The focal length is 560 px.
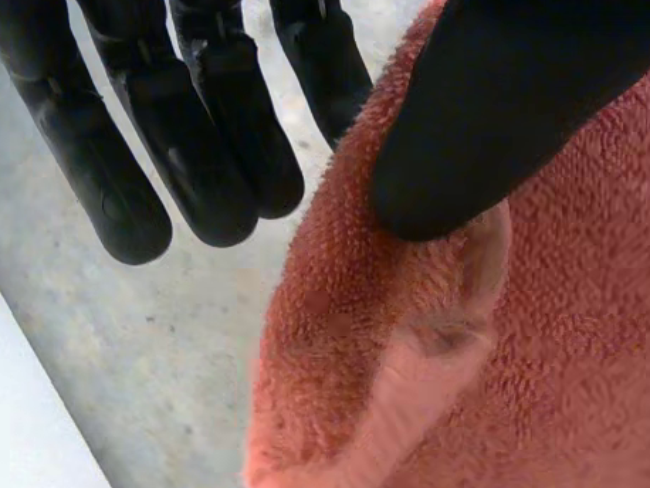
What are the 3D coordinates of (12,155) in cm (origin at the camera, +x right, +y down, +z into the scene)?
(-50.5, -14.4, 86.3)

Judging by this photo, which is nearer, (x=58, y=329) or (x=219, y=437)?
(x=219, y=437)

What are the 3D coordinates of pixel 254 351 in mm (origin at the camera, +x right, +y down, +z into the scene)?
(-75, 114, 587)

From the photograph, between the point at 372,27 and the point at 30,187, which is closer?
the point at 372,27

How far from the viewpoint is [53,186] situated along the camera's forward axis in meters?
0.799

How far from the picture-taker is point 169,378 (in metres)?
0.611

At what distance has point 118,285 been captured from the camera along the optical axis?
687 millimetres

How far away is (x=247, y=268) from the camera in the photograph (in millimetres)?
630

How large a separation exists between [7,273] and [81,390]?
0.244m

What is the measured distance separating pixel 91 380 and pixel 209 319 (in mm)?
170

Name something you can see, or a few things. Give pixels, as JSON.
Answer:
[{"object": "towel", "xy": [538, 402]}]

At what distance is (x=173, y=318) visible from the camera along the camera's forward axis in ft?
2.098

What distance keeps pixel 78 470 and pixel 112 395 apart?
8.7 centimetres

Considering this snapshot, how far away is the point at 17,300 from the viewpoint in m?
0.733

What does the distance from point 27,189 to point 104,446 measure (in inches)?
17.02

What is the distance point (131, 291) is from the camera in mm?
676

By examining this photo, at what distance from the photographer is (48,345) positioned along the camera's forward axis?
68.9cm
